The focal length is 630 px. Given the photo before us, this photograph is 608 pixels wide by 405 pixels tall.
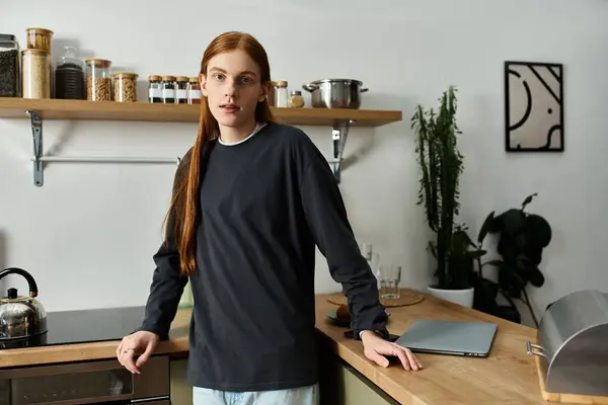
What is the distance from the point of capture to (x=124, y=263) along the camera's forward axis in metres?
2.17

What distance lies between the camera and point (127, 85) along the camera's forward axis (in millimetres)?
2018

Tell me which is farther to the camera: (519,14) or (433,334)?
(519,14)

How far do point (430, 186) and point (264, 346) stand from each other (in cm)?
119

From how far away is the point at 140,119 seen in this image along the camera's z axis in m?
2.17

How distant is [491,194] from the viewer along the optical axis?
2.55m

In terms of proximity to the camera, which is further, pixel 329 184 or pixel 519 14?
pixel 519 14

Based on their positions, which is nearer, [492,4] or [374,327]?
[374,327]

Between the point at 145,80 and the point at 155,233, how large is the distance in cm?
53

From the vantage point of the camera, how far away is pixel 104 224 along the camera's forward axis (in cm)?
215

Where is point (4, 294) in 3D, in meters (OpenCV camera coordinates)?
(-0.98, 0.30, 2.06)

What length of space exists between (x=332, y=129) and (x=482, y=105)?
65 centimetres

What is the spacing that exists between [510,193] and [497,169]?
117 millimetres

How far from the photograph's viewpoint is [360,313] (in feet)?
4.39

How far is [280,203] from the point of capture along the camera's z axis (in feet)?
4.57

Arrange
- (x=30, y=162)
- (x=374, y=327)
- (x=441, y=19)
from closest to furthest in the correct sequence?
(x=374, y=327), (x=30, y=162), (x=441, y=19)

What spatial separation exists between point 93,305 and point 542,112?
1.90 meters

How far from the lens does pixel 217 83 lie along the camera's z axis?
1.36 meters

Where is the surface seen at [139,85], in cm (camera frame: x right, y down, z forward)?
(-57, -41, 217)

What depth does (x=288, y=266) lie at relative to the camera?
1381mm

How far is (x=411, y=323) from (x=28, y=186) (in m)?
1.32

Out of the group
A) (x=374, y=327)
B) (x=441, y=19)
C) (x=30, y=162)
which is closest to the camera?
(x=374, y=327)

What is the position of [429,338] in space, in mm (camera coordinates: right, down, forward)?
(294, 320, 1472)
